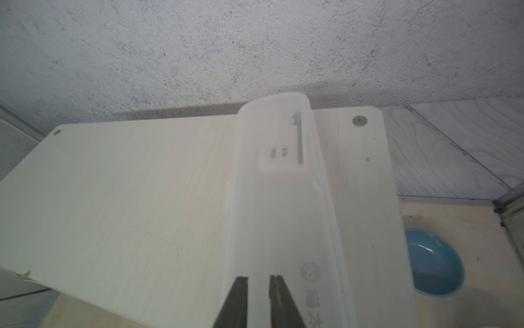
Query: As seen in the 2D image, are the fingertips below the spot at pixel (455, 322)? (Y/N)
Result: N
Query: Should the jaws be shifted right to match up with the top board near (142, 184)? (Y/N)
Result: N
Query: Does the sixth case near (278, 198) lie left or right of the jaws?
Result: right
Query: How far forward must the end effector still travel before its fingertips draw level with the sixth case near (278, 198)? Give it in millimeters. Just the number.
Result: 48
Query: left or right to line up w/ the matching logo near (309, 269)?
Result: right
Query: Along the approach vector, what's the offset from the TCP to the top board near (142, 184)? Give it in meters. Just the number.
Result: 0.10
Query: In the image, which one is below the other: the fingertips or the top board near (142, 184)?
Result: the fingertips
